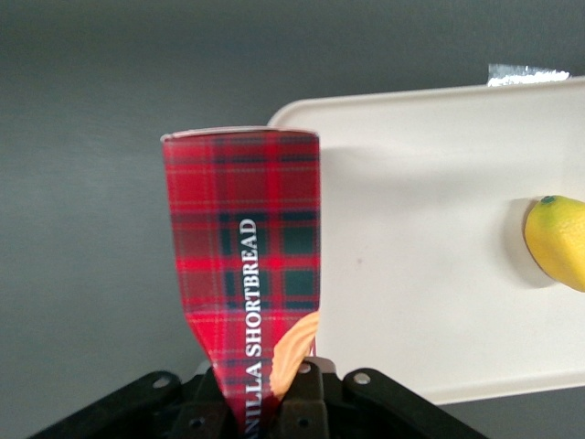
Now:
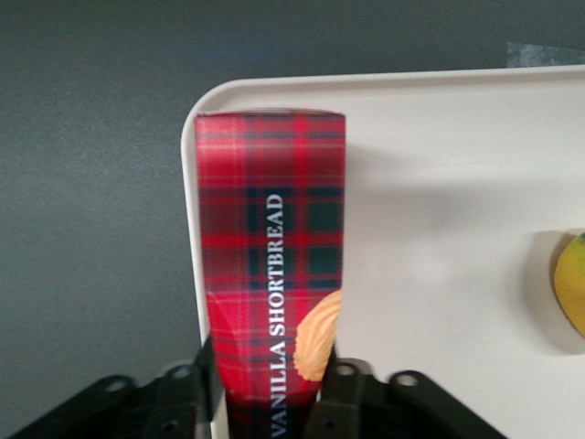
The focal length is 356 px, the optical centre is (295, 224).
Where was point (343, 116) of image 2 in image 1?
moved
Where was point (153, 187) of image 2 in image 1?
hidden
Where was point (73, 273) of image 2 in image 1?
hidden
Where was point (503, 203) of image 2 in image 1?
[487, 179]
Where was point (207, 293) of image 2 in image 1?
moved
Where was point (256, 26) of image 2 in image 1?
[308, 59]
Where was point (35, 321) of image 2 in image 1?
[156, 276]
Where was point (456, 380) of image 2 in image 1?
[456, 309]
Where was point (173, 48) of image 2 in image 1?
[250, 78]
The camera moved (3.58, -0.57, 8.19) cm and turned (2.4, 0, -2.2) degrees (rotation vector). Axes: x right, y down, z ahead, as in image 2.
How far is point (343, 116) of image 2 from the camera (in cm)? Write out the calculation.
Match in image 1: it moved, so can't triangulate
Depth by eye ≈ 9.7 cm
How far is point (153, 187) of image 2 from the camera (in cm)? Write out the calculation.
Match in image 1: hidden, so can't triangulate
Depth by eye ≈ 19.6 cm
